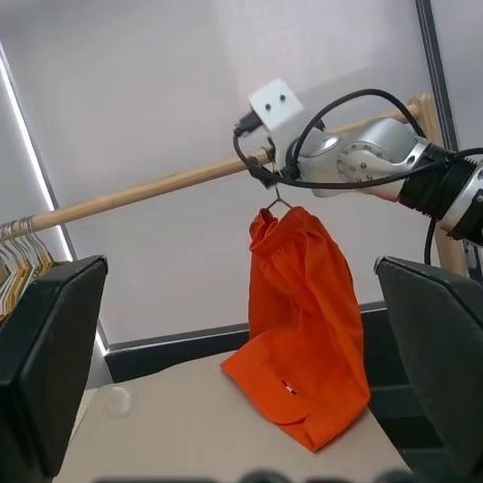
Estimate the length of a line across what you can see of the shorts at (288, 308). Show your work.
Physical size ≈ 28.2 cm
Edges: (279, 219), (302, 445)
Apparent size = √((302 - 279)² + (445 - 219)²) = 227 px
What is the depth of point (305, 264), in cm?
52.8
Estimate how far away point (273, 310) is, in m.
0.66
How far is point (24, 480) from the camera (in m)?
0.07
